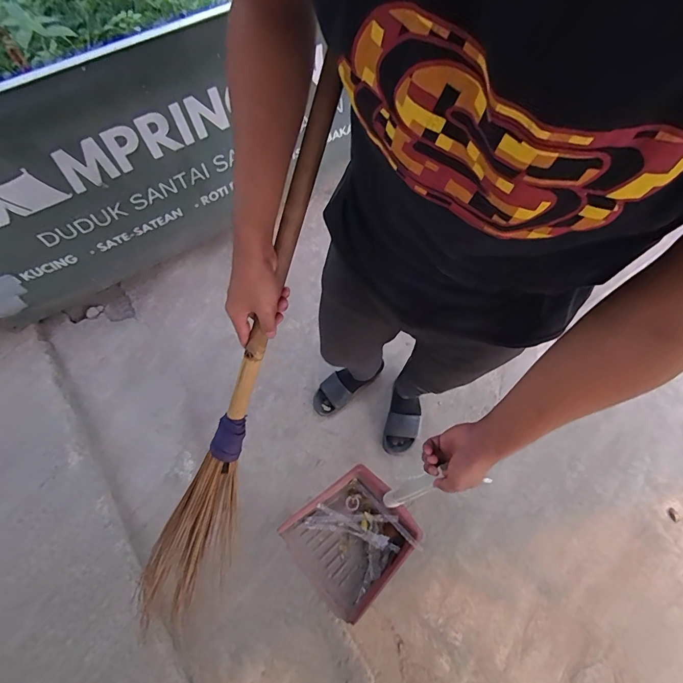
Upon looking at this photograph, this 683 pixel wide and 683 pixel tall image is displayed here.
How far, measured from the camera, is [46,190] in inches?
45.23

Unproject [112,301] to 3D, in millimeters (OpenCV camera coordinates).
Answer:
(-899, -157, 1519)

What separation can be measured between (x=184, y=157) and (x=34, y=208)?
46.8cm

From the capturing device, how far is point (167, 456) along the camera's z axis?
4.253 ft

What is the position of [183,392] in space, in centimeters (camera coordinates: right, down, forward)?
(-56.5, 18.3, 137.9)

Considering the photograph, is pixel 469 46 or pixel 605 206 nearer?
pixel 469 46

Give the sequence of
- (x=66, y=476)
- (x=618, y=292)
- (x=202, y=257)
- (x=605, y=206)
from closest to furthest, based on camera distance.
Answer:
(x=605, y=206) → (x=618, y=292) → (x=66, y=476) → (x=202, y=257)

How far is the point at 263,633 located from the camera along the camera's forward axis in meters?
1.088

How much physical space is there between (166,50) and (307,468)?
1290 millimetres

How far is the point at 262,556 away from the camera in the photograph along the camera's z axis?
45.96 inches

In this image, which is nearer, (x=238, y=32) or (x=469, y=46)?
(x=469, y=46)

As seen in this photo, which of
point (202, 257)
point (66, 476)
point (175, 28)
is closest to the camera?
point (175, 28)

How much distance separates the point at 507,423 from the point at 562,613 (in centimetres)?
99.5

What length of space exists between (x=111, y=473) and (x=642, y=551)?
1.645m

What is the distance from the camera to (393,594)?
112.3 centimetres

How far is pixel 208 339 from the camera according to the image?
1449mm

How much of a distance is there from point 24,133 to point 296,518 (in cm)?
122.8

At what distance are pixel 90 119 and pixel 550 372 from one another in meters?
1.298

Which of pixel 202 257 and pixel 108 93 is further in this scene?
pixel 202 257

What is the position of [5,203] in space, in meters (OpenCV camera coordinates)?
(-0.973, -0.398, 1.120)

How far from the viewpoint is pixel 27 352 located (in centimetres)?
139.6

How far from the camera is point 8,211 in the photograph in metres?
1.137

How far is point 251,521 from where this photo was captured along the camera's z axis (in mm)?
1198
